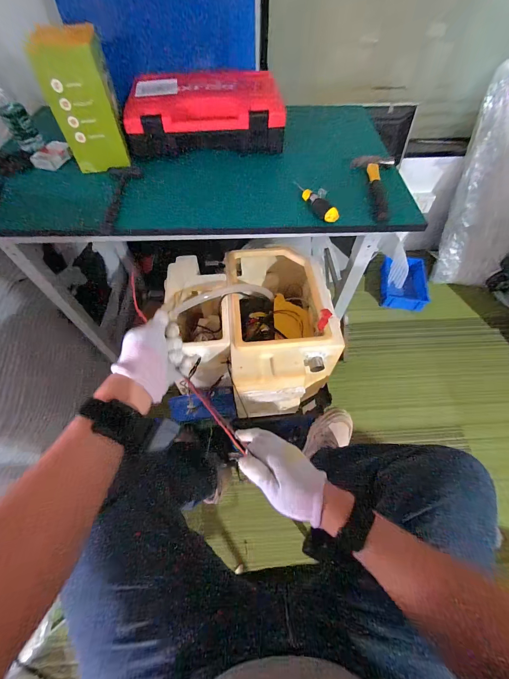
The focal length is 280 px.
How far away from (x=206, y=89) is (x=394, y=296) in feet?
3.771

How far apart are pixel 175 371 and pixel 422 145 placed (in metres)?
1.587

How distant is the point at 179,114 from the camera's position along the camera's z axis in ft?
2.067

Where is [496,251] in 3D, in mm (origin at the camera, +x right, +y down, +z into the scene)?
(1190, -431, 1370)

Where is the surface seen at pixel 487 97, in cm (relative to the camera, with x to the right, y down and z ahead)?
(87.7, -91.0, 104.6)

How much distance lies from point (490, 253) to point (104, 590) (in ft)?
6.197

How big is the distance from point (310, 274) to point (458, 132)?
1.316m

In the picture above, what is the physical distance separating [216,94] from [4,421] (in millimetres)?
915

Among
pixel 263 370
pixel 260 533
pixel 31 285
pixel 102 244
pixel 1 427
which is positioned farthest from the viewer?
pixel 102 244

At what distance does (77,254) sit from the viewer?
1019 mm

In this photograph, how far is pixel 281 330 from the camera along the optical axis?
75.1cm

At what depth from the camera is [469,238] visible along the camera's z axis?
1.300 m

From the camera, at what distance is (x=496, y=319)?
148.6 cm

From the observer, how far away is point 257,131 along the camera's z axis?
25.58 inches

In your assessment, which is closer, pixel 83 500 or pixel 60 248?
pixel 83 500

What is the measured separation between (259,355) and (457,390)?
1381 mm

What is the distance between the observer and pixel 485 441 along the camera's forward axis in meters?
1.378

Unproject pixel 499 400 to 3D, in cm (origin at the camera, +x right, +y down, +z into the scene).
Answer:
(112.6, 28.1, 127.5)

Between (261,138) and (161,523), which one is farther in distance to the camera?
(261,138)

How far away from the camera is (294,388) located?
55.4 centimetres

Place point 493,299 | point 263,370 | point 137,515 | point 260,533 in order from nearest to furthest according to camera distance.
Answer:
point 137,515
point 263,370
point 260,533
point 493,299

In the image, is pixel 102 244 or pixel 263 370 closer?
pixel 263 370

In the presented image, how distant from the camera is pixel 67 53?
1.678ft
